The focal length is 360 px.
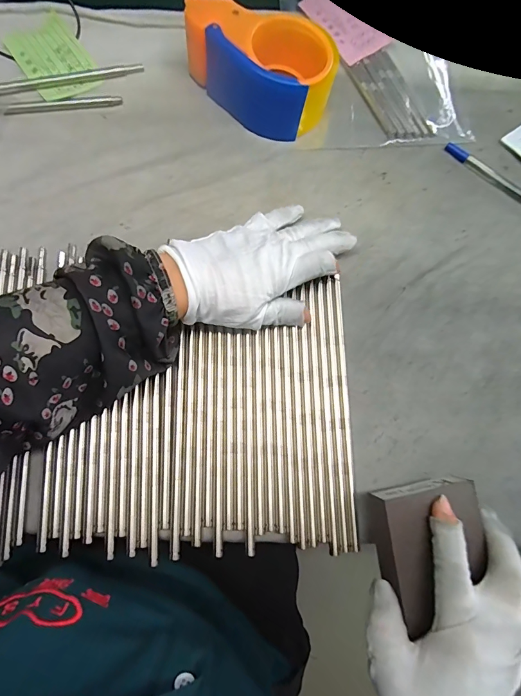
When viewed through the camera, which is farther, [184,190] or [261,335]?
[184,190]

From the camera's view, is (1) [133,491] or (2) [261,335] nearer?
(1) [133,491]

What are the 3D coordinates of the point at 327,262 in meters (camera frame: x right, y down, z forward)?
(0.054, -0.069, 0.297)

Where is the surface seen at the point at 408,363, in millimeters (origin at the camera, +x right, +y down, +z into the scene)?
(128, 14, 318)

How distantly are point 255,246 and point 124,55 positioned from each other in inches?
11.45

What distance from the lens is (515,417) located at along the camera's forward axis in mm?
310

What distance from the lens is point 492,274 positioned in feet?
1.137

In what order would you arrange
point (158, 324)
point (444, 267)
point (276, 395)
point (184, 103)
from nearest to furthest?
point (158, 324)
point (276, 395)
point (444, 267)
point (184, 103)

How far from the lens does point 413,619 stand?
22.2 centimetres

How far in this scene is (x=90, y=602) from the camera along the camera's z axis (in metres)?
0.202

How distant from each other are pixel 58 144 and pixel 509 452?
0.492 meters

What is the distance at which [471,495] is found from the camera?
0.251 meters

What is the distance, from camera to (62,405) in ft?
0.772

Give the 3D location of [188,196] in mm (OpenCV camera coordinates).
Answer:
(-69, -144, 349)

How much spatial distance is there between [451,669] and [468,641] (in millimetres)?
18

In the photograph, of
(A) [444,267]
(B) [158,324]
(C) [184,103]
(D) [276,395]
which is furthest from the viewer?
(C) [184,103]

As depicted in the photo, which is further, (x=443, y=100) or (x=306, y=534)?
(x=443, y=100)

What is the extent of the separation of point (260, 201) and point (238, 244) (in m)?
0.087

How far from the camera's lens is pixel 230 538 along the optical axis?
268 mm

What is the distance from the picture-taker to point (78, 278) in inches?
8.84

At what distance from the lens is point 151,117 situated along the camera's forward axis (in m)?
0.368

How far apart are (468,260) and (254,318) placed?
0.216 m
